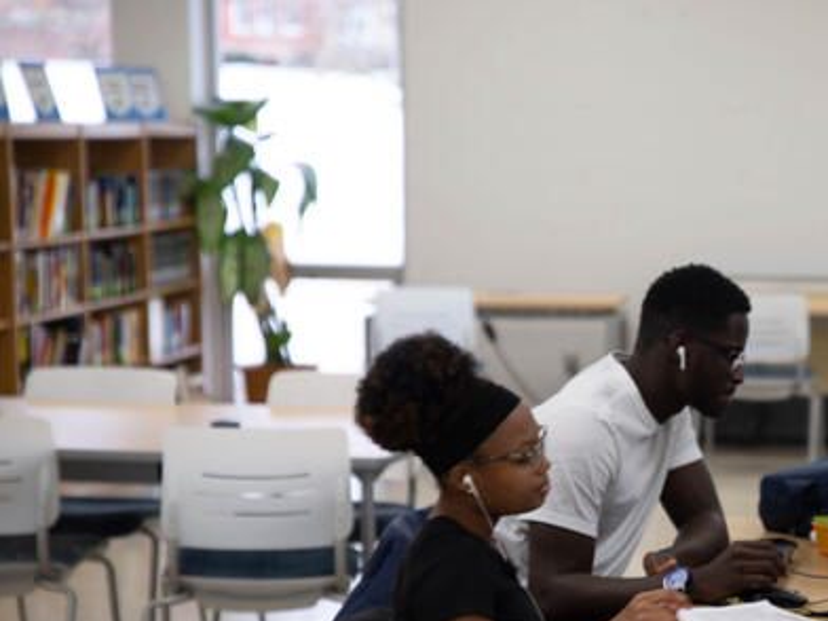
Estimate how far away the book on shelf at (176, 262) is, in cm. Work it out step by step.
Edges: (173, 231), (173, 285)
Real size: about 28.8 cm
Size in the image = 285 - 231 = 54 px
Focal length: about 1530 px
Distance = focal length * real size / size in the image = 1530 * 28.8 / 54 = 816.0 cm
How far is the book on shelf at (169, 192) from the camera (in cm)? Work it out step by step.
Edges: (167, 168), (167, 221)
Real size: about 28.2 cm
Size in the image = 221 - 168 = 53 px
Distance = focal length * real size / size in the image = 1530 * 28.2 / 53 = 814.1 cm
